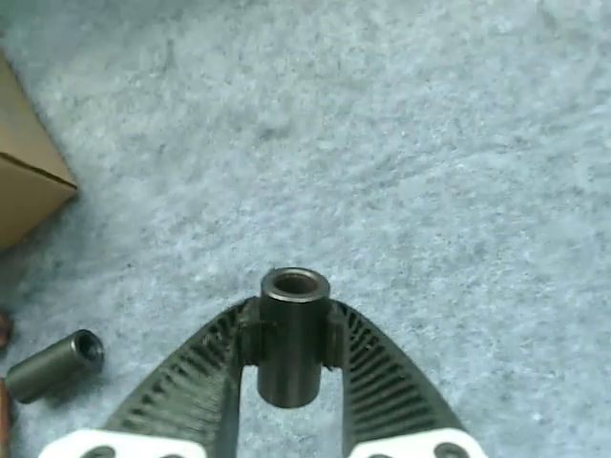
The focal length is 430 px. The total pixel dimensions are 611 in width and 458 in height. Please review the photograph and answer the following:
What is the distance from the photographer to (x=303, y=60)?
0.653 feet

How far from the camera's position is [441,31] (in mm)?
192

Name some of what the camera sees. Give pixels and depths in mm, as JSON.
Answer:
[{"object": "dark sleeve", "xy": [292, 358], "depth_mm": 113}]

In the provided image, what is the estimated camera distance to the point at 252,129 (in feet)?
0.645

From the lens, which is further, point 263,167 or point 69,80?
point 69,80

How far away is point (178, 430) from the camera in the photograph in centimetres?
7.8

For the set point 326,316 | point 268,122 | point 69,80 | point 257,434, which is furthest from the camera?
point 69,80

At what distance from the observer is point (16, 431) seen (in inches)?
7.41

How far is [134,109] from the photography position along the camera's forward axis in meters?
0.208

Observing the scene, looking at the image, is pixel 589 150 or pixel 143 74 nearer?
pixel 589 150

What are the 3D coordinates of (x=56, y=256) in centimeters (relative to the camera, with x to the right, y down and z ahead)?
(-12.1, 1.3, 20.0)

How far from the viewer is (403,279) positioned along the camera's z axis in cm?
17.5

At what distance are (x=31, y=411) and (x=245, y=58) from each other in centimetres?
18.6

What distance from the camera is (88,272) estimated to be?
196 millimetres

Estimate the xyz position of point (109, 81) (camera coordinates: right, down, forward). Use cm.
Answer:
(-10.2, -7.3, 21.3)

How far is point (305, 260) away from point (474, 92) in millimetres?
101

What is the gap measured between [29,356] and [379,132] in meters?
0.186

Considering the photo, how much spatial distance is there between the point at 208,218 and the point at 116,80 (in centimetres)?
8.7
